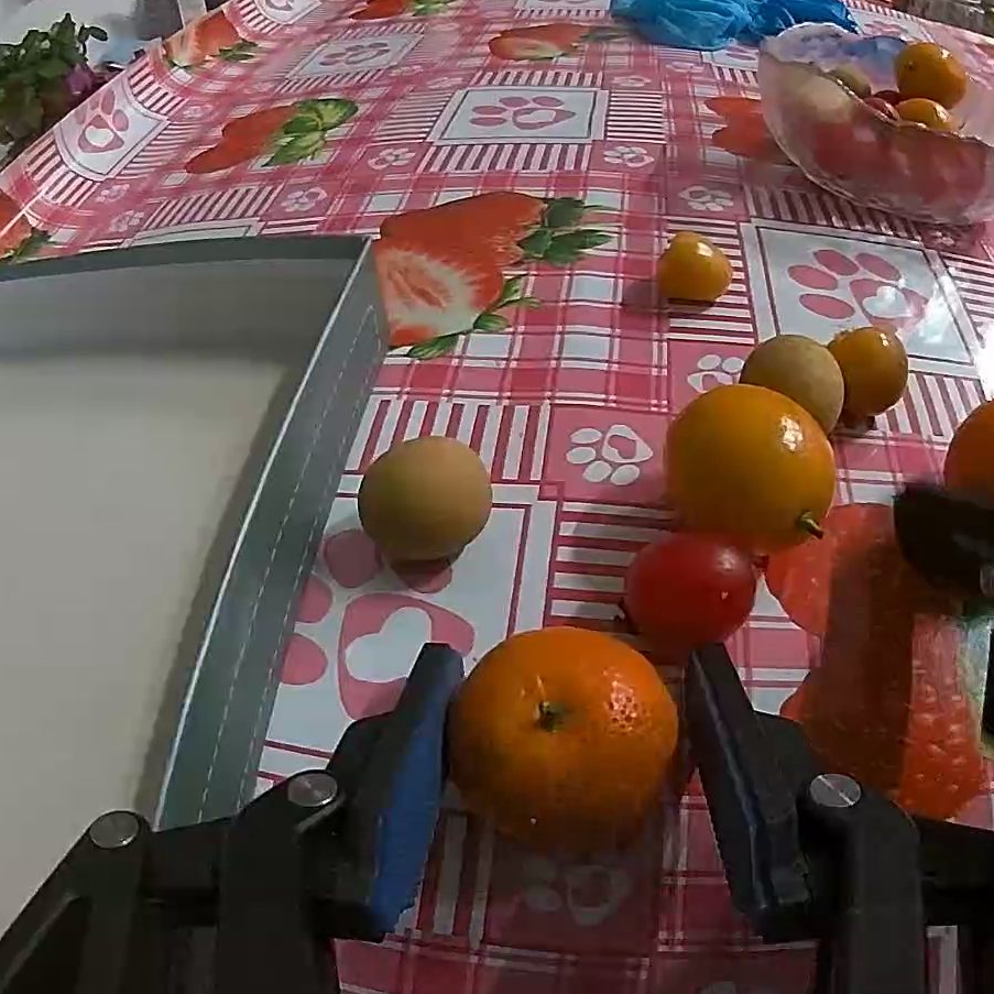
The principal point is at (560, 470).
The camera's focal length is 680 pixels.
(1) Camera-frame coordinates of the mandarin (x right, y down, z forward), in inches?
Solution: (0.0, 1.4, 3.7)
(2) Estimate the offset from the camera to the brown longan in inches, expressed along x right, y down, z forward.
Solution: (-1.1, 0.1, 5.2)
